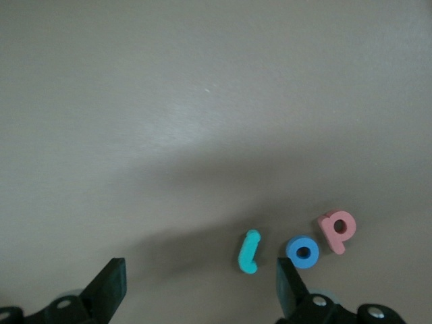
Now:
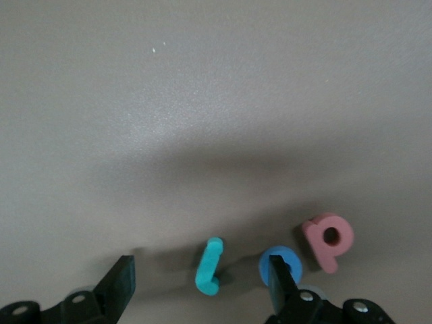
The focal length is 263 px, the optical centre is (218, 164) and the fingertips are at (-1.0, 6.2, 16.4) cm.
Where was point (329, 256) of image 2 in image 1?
[338, 241]
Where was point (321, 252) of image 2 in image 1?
[332, 238]
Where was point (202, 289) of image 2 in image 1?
[244, 269]
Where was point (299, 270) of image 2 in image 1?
[316, 252]
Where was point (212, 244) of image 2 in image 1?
[251, 235]
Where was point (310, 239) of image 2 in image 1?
[324, 229]
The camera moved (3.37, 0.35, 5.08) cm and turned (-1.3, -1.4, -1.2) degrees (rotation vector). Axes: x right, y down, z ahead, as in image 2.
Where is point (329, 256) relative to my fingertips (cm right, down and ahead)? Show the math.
Match in image 1: (338, 241)
Lens distortion: small
Corrected for the turn = (338, 241) rotated by (1.3, 1.4, 1.2) degrees = (343, 238)
Parallax in y = 238 − 256 = -18 px
Pixels from centre = 238 − 164 = 74 px
Depth = (focal length × move down − pixels from centre × move ahead) ÷ parallax = (263 × 0.35 − 74 × 5.08) ÷ (-18) = (92.05 − 375.92) ÷ (-18) = -283.87 ÷ (-18) = 15.8 cm
Right of the camera = (x − centre x) × depth ÷ focal length = (329 − 218) × 15.8 ÷ 263 = 6.7 cm
Down from the camera = (y − centre y) × depth ÷ focal length = (256 − 164) × 15.8 ÷ 263 = 5.5 cm
From the fingertips = (right, down, depth) − fingertips = (6.7, 5.5, 15.8) − (-1.0, 6.2, 16.4) = (7.7, -0.7, -0.6) cm
Would closing now pinch that exact spot? no
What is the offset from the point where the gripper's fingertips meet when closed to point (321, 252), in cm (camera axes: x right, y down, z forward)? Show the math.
Match in image 1: (332, 238)
Lens distortion: small
Corrected for the turn = (332, 238) rotated by (1.3, 1.4, 1.2) degrees = (337, 235)
Parallax in y = 235 − 252 = -17 px
Pixels from centre = 235 − 164 = 71 px
Depth = (focal length × move down − pixels from centre × move ahead) ÷ parallax = (263 × 0.35 − 71 × 5.08) ÷ (-17) = (92.05 − 360.68) ÷ (-17) = -268.63 ÷ (-17) = 15.8 cm
Right of the camera = (x − centre x) × depth ÷ focal length = (321 − 218) × 15.8 ÷ 263 = 6.2 cm
Down from the camera = (y − centre y) × depth ÷ focal length = (252 − 164) × 15.8 ÷ 263 = 5.3 cm
From the fingertips = (right, down, depth) − fingertips = (6.2, 5.3, 15.8) − (-1.0, 6.2, 16.4) = (7.2, -0.9, -0.6) cm
Would closing now pinch that exact spot? no
